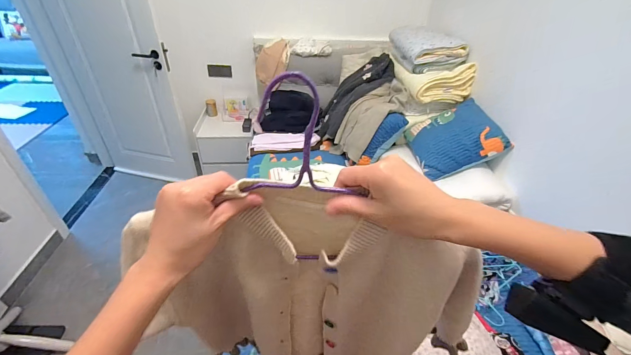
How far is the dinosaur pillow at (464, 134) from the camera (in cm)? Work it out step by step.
Edges: (417, 161), (495, 123)
Actual span ≈ 42.6 cm
Span in the image = √((495 − 417)² + (161 − 123)²) = 87 px
Focal length ≈ 290 px
Depth = focal length × actual span ÷ span in the image = 290 × 42.6 ÷ 87 = 142.0 cm
